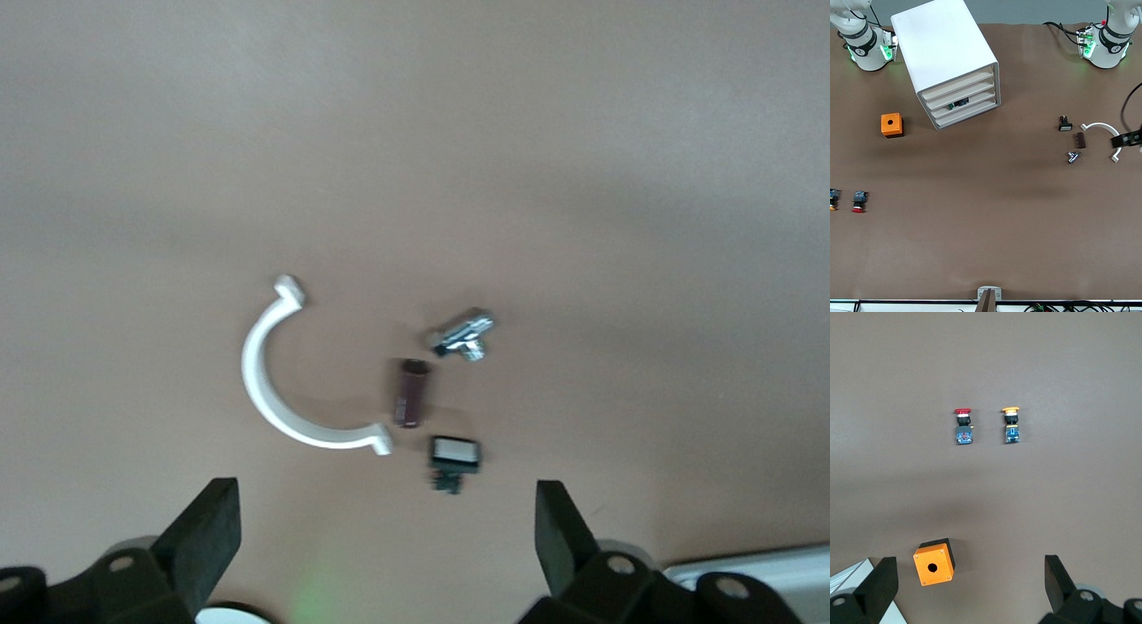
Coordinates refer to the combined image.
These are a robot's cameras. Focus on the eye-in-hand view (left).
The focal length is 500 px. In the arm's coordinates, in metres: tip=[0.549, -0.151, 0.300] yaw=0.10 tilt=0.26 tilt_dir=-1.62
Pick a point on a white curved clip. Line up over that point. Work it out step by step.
White curved clip: at (274, 390)
Spot straight below the gripper: (419, 270)
Error right in the picture ≈ -0.151 m
Error up in the picture ≈ -0.123 m
Picture right, in the arm's axes = (cos(yaw), sin(yaw)) = (cos(0.10), sin(0.10)) = (0.995, 0.100)
Picture up, in the arm's axes = (-sin(yaw), cos(yaw)) = (-0.100, 0.995)
Move = error right * picture right + error up * picture up = -0.151 * (0.995, 0.100) + (-0.123) * (-0.100, 0.995) = (-0.138, -0.137) m
Target = tip + move = (0.549, -0.151) + (-0.138, -0.137) = (0.411, -0.288) m
Distance to move = sqrt((-0.138)^2 + (-0.137)^2) = 0.194 m
Lined up already (within 0.02 m)? 0.194 >= 0.02, so no
